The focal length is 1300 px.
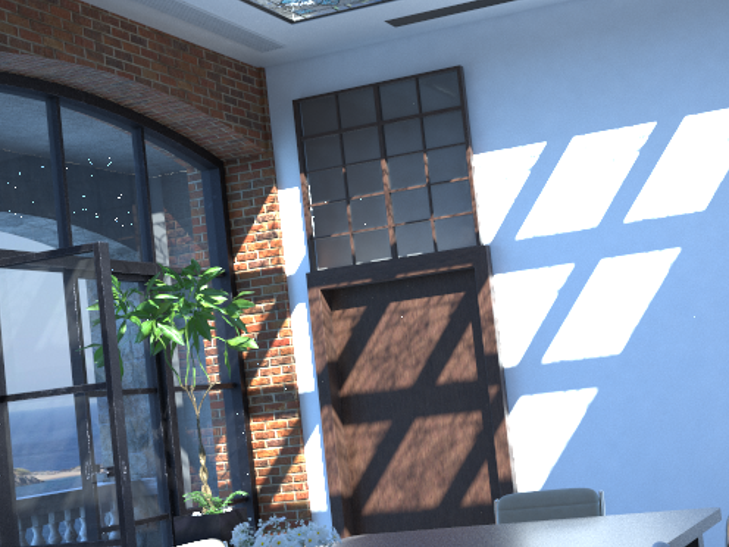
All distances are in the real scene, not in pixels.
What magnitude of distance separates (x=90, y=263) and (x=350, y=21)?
8.85 ft

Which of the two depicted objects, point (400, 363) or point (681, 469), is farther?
point (400, 363)

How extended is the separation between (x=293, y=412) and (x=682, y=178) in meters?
3.27

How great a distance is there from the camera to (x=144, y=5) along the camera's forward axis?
811 cm

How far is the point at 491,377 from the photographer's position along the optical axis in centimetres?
884

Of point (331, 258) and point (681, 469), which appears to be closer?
point (681, 469)

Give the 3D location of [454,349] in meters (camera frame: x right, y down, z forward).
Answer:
(0.64, 0.53, 9.13)

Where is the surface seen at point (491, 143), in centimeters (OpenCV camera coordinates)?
(88, -90, 901)

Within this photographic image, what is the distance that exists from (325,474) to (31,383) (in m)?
2.75

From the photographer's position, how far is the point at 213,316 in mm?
8682

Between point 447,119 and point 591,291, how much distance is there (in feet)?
5.22

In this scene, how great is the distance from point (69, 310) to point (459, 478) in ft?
10.3

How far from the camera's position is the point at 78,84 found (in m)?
8.33

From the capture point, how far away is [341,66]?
31.3ft

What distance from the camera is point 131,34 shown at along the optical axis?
27.5ft

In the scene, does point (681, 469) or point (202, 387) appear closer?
point (681, 469)

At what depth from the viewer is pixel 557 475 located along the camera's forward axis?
8.69 m

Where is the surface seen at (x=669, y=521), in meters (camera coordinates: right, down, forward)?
(1.25, 1.02, 5.24)

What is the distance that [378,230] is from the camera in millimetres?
9306

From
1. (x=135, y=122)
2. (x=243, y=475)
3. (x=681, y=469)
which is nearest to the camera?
(x=681, y=469)

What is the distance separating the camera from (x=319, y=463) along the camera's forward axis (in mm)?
9481

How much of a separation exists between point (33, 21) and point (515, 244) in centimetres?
340

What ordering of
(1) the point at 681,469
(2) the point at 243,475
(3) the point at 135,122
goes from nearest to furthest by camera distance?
(1) the point at 681,469 → (3) the point at 135,122 → (2) the point at 243,475
